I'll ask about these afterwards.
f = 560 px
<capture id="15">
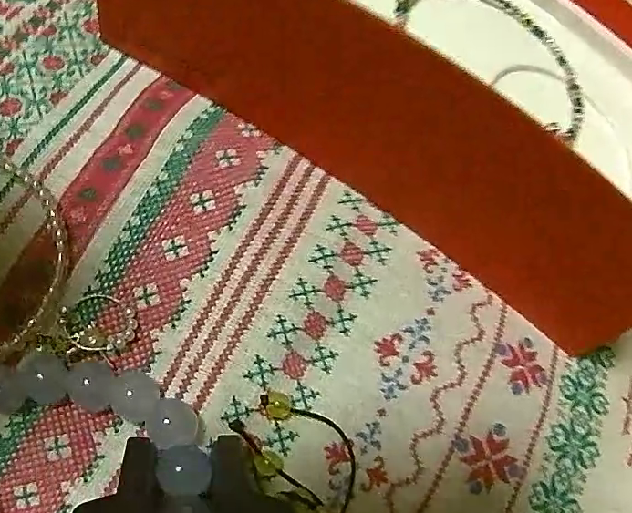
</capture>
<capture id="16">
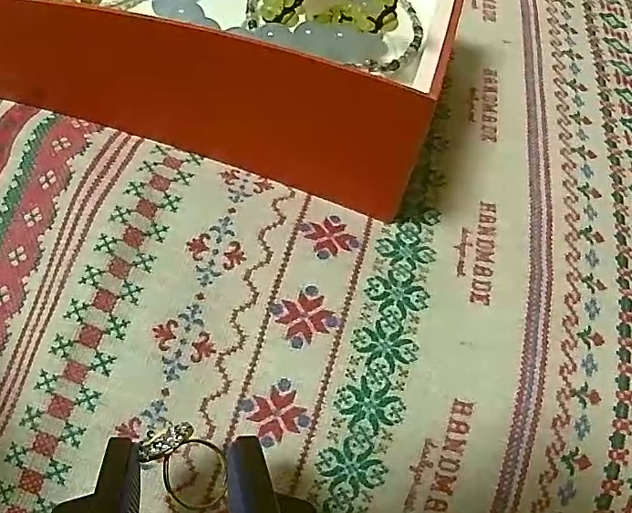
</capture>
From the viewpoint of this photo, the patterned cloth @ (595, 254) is eighteen centimetres away.
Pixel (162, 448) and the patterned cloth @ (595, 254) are fifteen centimetres apart.
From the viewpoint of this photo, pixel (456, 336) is sixteen centimetres away.
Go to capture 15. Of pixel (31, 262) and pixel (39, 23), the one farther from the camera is pixel (39, 23).
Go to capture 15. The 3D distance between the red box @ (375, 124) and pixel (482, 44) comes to five centimetres.
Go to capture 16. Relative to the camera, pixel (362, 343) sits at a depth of sixteen centimetres.
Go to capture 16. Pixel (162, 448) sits fourteen centimetres from the camera.
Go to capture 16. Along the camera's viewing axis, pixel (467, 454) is fourteen centimetres out.
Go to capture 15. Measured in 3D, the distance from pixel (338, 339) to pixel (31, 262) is eight centimetres.
